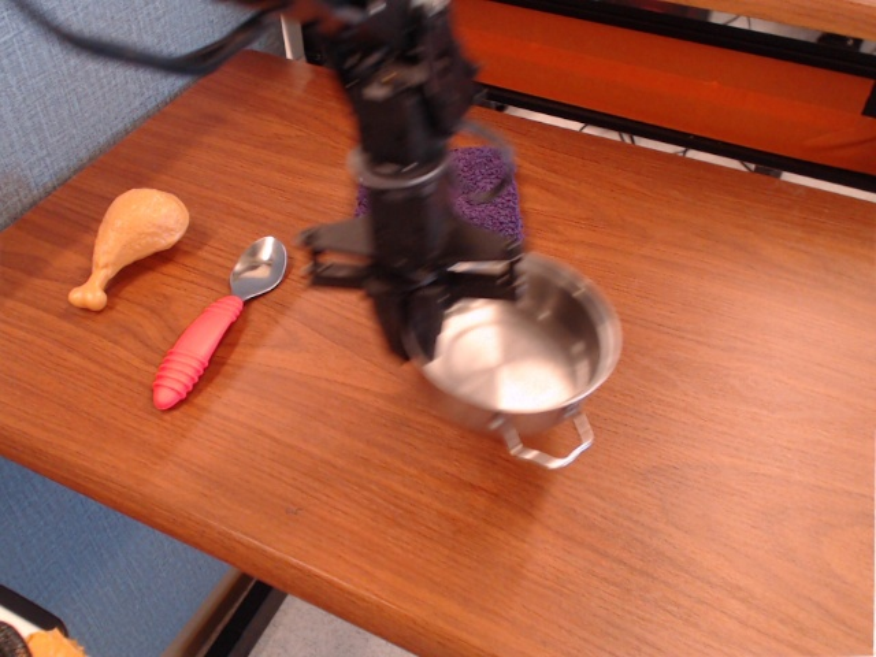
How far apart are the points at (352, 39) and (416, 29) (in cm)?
2.4
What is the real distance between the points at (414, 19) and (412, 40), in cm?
0.8
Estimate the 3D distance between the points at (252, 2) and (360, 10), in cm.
4.1
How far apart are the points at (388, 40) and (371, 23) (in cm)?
2.3
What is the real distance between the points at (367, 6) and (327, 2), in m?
0.015
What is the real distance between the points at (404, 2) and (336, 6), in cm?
3.2
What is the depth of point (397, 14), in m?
0.267
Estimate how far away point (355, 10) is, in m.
0.248
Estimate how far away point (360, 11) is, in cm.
24.9
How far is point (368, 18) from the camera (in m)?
0.253
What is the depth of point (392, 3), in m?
0.263
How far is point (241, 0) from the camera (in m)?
0.219
